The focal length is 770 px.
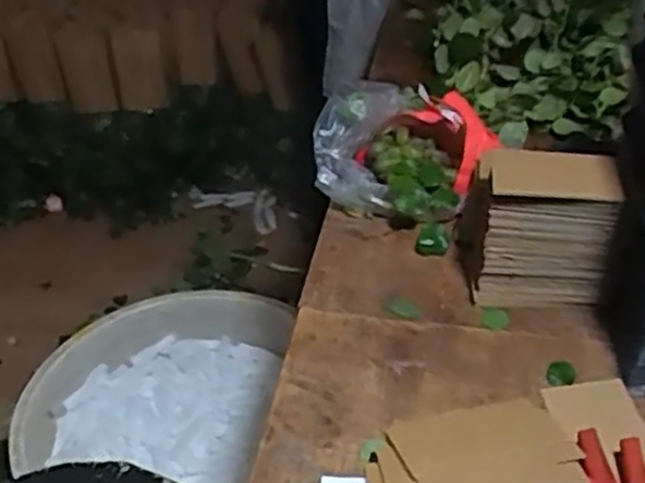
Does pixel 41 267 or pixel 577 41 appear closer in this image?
pixel 577 41

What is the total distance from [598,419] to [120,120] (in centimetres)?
197.5

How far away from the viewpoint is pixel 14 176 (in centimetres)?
224.3

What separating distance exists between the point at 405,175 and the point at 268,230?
138.1 cm

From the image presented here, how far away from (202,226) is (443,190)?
61.00 inches

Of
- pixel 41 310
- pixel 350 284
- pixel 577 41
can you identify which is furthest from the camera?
pixel 41 310

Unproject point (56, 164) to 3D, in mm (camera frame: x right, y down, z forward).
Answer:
(-781, -225, 2296)

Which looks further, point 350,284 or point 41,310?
point 41,310

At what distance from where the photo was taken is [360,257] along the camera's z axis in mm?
880

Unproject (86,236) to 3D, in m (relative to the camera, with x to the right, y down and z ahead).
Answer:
(-0.725, -0.015, 2.407)

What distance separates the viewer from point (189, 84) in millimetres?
2298

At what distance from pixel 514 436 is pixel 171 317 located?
99.7 cm

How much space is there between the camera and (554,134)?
1.07m

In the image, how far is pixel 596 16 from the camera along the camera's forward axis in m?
1.16

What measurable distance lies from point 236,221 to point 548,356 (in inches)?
66.47

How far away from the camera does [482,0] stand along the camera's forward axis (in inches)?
52.50

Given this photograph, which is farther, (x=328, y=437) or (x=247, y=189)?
(x=247, y=189)

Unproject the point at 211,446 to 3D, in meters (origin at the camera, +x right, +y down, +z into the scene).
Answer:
(-0.186, 0.346, 1.312)

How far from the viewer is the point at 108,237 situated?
7.917 feet

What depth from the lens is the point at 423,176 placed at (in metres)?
0.92

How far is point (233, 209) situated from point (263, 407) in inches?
43.95

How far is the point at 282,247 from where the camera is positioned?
2.13 meters

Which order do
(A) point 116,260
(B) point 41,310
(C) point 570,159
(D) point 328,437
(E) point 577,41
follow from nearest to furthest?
(D) point 328,437 < (C) point 570,159 < (E) point 577,41 < (B) point 41,310 < (A) point 116,260
